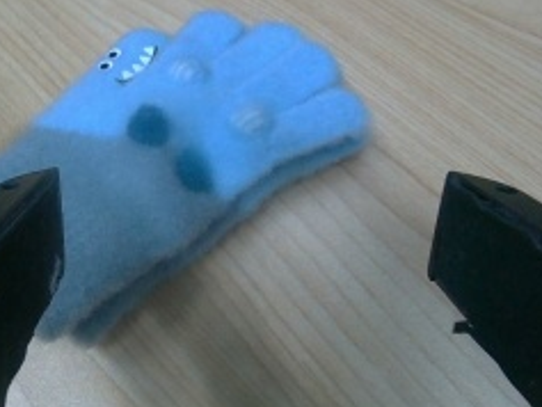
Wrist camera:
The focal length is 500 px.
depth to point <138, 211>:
141 mm
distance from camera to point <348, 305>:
157 mm
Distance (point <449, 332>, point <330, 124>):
71 mm
